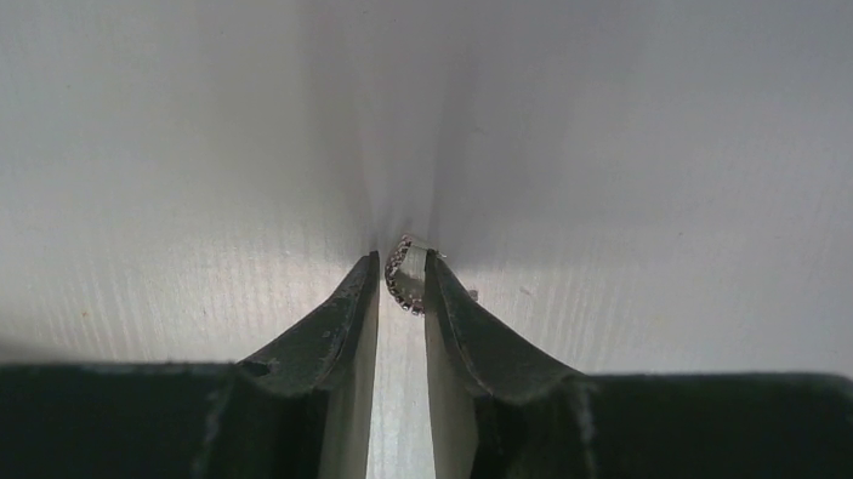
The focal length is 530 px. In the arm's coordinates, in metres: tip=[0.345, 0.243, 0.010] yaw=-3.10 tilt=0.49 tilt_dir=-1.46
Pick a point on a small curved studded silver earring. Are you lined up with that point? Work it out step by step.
Small curved studded silver earring: pixel (404, 268)
Where the gripper would land: (402, 263)
Error right in the image ≈ 0.001 m
Error up in the image ≈ -0.002 m
Image right, in the arm's axes = (cos(yaw), sin(yaw)) = (cos(-3.10), sin(-3.10)) = (-0.999, -0.042)
Image up, in the arm's axes = (-sin(yaw), cos(yaw)) = (0.042, -0.999)
Move = error right * image right + error up * image up = 0.001 * (-0.999, -0.042) + (-0.002) * (0.042, -0.999) = (-0.001, 0.002) m
New position = tip + move = (0.345, 0.243) + (-0.001, 0.002) = (0.344, 0.245) m
Length of the move = sqrt((-0.001)^2 + 0.002^2) = 0.002 m
Lined up (within 0.02 m)? 0.002 < 0.02, so yes
